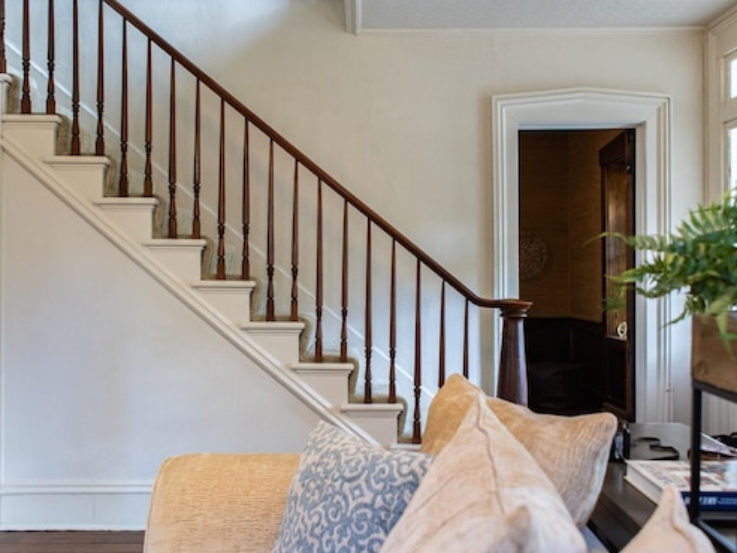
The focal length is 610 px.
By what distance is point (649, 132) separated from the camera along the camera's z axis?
12.2 feet

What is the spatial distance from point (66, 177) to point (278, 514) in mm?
2248

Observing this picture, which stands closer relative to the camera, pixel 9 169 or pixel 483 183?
pixel 9 169

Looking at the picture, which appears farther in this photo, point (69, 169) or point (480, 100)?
point (480, 100)

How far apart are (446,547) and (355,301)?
2.96 m

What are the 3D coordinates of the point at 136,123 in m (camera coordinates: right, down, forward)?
(-1.44, -0.96, 3.79)

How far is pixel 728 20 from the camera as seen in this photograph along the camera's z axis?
341cm

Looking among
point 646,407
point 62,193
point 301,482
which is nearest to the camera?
point 301,482

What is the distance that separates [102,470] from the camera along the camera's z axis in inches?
119

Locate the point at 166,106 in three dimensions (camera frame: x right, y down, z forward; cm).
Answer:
(-126, -106, 380)

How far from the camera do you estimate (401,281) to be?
12.3 feet

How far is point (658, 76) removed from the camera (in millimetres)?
3691

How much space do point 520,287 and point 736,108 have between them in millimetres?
2941

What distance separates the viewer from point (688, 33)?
364 cm

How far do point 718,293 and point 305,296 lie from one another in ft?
9.64

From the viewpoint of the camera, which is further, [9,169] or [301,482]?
[9,169]

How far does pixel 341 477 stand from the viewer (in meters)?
1.18

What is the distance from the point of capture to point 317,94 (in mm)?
3748

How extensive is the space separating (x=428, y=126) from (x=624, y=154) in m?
1.39

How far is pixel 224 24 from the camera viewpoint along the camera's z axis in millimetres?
3769

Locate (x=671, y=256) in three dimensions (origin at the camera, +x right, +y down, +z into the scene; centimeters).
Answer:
(54, -4, 107)

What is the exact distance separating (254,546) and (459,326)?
2498 millimetres

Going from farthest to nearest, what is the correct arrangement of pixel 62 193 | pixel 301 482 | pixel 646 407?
1. pixel 646 407
2. pixel 62 193
3. pixel 301 482
